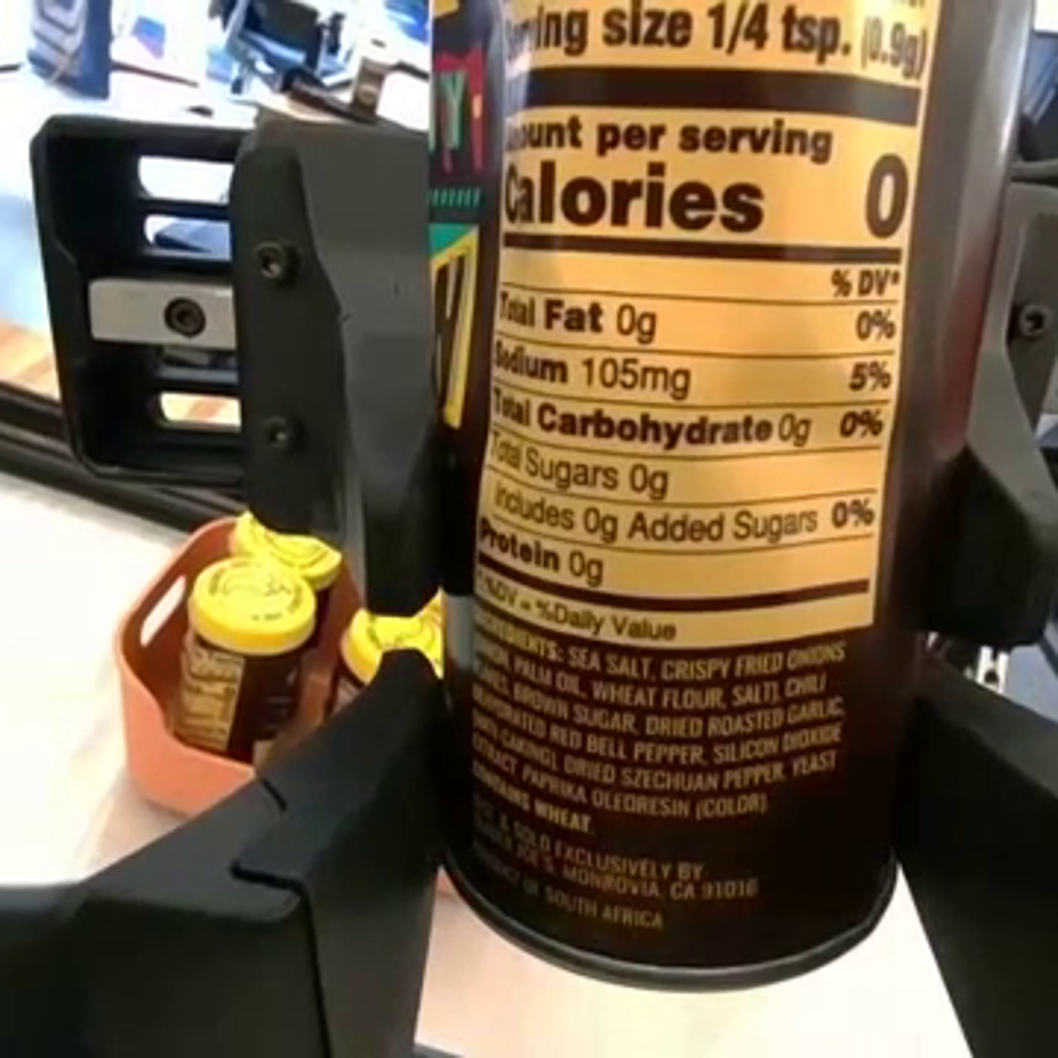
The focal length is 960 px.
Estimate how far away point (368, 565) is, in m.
0.081
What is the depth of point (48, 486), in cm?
57.6
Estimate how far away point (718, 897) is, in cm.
8.2
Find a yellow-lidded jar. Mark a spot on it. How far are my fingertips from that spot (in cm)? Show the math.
Where the fingertips would meet: pixel (661, 705), depth ≈ 11.0 cm
Yellow-lidded jar: pixel (254, 601), depth ≈ 38.4 cm
Ahead = object depth − fingertip depth = 38.4 − 11.0 = 27.4 cm
Right of the fingertips ≈ -13.9 cm
Down from the fingertips ≈ 0.6 cm
Straight-line distance = √(ahead² + right² + down²) = √(27.4² + (-13.9)² + 0.6²) = 30.7 cm
